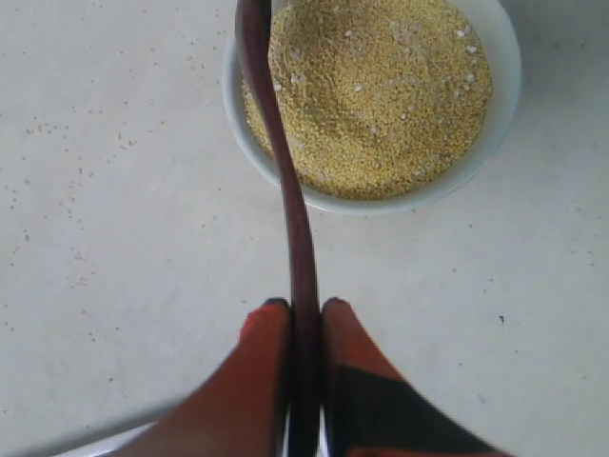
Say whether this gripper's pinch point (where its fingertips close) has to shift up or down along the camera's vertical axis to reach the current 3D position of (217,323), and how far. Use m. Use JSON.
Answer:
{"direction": "down", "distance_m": 0.028}

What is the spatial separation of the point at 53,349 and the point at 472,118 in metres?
0.236

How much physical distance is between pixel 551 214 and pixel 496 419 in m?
0.101

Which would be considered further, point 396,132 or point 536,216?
point 536,216

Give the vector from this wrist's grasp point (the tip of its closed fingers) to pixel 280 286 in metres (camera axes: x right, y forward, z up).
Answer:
(-0.013, 0.121, -0.009)

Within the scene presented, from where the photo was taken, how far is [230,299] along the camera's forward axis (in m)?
0.242

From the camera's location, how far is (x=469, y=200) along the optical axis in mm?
239

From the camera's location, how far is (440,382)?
0.226 meters

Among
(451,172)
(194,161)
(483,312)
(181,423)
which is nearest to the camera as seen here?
(181,423)

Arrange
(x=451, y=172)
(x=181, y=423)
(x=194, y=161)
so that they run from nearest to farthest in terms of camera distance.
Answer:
(x=181, y=423) < (x=451, y=172) < (x=194, y=161)

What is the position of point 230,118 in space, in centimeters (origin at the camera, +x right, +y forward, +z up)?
(-3.1, 20.2, 3.8)

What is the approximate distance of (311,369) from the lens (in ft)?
0.322

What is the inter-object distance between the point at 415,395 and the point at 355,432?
0.047ft

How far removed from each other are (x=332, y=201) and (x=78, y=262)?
14.9 cm

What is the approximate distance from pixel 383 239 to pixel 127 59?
7.02 inches

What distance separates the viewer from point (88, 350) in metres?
0.245

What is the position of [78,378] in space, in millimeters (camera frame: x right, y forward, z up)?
(-115, 243, -88)

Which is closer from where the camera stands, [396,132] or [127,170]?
[396,132]

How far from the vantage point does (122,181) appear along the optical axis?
25.9 cm

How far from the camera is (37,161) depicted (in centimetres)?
26.6

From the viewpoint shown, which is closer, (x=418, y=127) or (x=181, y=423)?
(x=181, y=423)

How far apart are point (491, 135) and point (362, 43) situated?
0.072 meters

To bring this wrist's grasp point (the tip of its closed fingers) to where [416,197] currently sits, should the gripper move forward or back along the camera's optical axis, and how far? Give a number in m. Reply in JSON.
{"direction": "forward", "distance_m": 0.071}

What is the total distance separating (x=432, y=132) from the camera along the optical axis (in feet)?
0.668

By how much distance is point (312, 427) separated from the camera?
94mm

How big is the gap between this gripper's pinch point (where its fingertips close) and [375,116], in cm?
11.7

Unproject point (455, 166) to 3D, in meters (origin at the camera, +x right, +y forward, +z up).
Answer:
(0.064, 0.198, 0.017)
